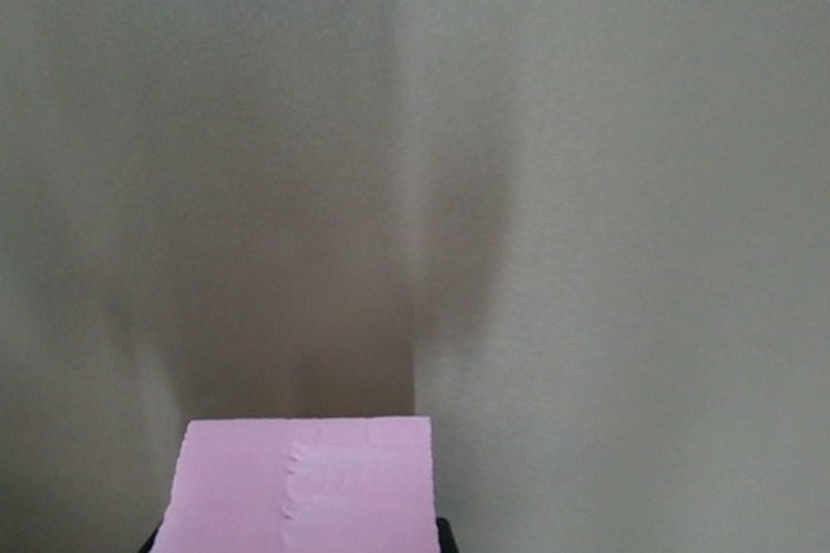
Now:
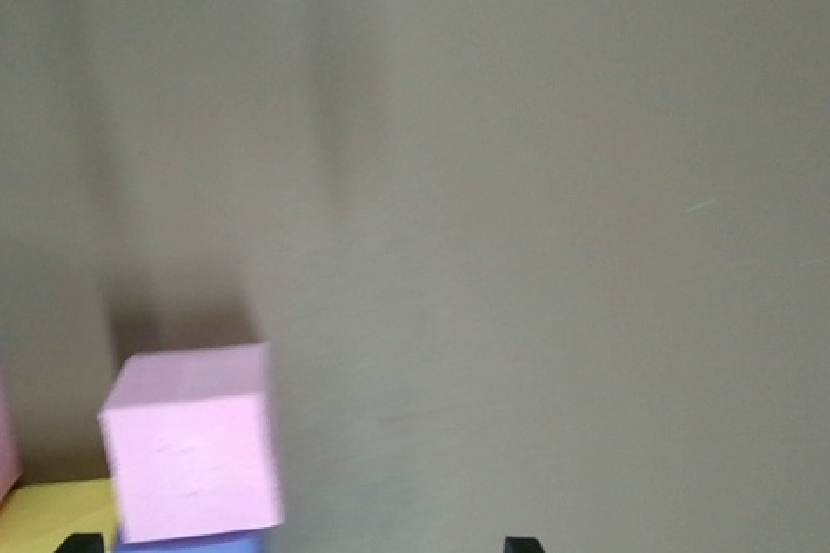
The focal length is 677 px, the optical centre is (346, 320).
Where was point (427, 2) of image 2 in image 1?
[594, 183]
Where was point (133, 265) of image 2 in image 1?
[137, 509]
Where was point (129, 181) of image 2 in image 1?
[136, 404]
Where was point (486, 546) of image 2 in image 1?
out of view
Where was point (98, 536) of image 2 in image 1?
on the gripper
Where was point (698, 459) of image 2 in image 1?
out of view
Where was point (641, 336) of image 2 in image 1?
out of view
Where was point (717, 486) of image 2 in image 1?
out of view
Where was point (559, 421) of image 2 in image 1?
out of view
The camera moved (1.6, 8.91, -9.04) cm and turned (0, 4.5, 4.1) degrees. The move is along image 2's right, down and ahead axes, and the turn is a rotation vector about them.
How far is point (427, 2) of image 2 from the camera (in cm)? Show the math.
Same point in image 1: (594, 183)
Lens distortion: small
Corrected for the turn = (594, 183) rotated by (0, -4.5, -4.1) degrees = (525, 171)
Disparity in y = 171 − 2 = 169 px
Pixels from centre = 171 − 320 = -149 px
Depth = (focal length × move down − pixels from centre × move ahead) ÷ disparity = (677 × 8.91 − (-149) × (-9.04)) ÷ 169 = (6032.07 − 1346.96) ÷ 169 = 4685.11 ÷ 169 = 27.7 cm
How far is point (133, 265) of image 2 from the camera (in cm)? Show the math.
Same point in image 1: (137, 509)
Lens distortion: small
Corrected for the turn = (137, 509) rotated by (0, -4.5, -4.1) degrees = (92, 531)
Disparity in y = 531 − 265 = 266 px
Pixels from centre = 531 − 320 = 211 px
Depth = (focal length × move down − pixels from centre × move ahead) ÷ disparity = (677 × 8.91 − 211 × (-9.04)) ÷ 266 = (6032.07 − (-1907.44)) ÷ 266 = 7939.51 ÷ 266 = 29.8 cm
